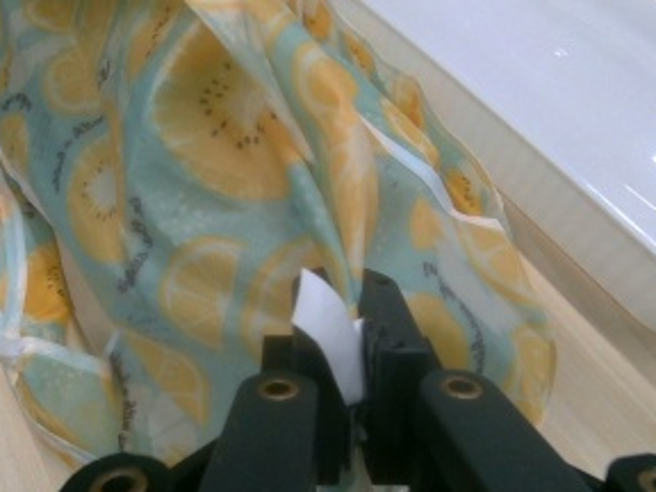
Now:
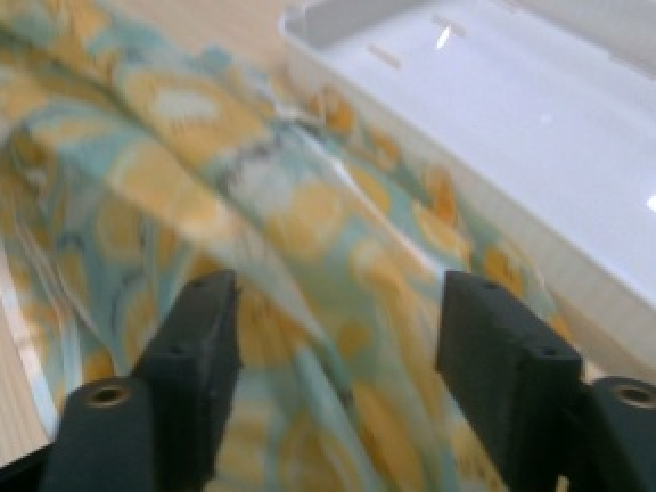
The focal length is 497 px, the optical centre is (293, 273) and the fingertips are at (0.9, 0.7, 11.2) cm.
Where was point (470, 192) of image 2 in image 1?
[447, 114]
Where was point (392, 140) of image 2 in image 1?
[367, 46]
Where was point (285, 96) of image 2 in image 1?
out of view
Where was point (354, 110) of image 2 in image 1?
[332, 12]
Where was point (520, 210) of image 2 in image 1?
[525, 146]
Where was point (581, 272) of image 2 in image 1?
[587, 218]
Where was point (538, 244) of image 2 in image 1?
[541, 185]
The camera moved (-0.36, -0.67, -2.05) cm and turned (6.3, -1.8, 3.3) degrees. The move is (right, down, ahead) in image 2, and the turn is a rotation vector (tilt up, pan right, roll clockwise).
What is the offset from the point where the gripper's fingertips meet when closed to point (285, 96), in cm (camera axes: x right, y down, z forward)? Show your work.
In image 1: out of view, so can't triangulate
Depth by eye: about 33.4 cm
Right of the camera = (x - centre x) * depth / focal length = (285 - 293) * 33.4 / 497 = -0.5 cm
Down from the camera = (y - centre y) * depth / focal length = (96 - 273) * 33.4 / 497 = -11.9 cm
Offset = (right, down, depth) - fingertips = (-0.5, -11.9, 33.4) - (0.9, 0.7, 11.2) = (-1.4, -12.6, 22.2) cm
Between the fingers? no
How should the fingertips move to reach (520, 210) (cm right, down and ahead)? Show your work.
In image 1: (525, 146)
Lens distortion: small
Without the rotation = (525, 146) rotated by (-6.3, 1.8, -3.3) degrees = (533, 188)
Disparity in y = 188 - 210 = -22 px
Pixels from centre = 188 - 273 = -85 px
Depth = (focal length * move down - pixels from centre * move ahead) / disparity = (497 * (-0.67) - (-85) * (-2.05)) / (-22) = (-332.99 - 174.25) / (-22) = -507.24 / (-22) = 23.1 cm
Right of the camera = (x - centre x) * depth / focal length = (520 - 293) * 23.1 / 497 = 10.6 cm
Down from the camera = (y - centre y) * depth / focal length = (210 - 273) * 23.1 / 497 = -2.9 cm
Offset = (right, down, depth) - fingertips = (10.6, -2.9, 23.1) - (0.9, 0.7, 11.2) = (9.7, -3.6, 11.9) cm
Between the fingers? no
